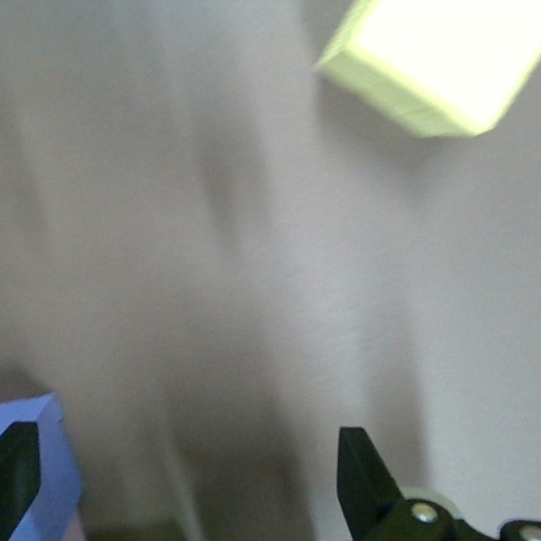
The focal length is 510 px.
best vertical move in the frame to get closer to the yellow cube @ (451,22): up
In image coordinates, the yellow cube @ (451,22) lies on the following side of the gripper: right.
